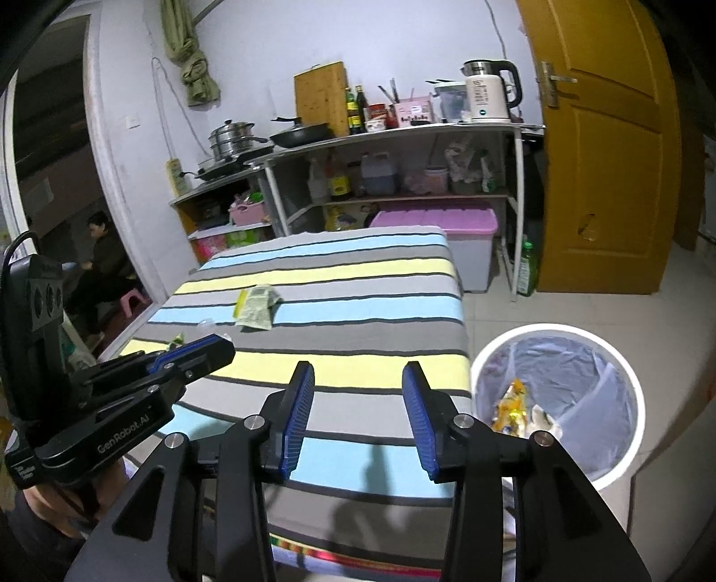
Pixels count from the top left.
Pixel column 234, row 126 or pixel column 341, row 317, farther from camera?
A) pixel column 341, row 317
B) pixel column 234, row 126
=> B
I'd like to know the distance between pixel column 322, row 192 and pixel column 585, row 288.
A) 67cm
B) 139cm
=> B
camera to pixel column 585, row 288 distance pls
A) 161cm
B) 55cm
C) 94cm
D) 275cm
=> C
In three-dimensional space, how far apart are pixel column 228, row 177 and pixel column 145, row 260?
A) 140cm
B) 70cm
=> B
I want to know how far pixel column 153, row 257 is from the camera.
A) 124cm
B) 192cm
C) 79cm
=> A
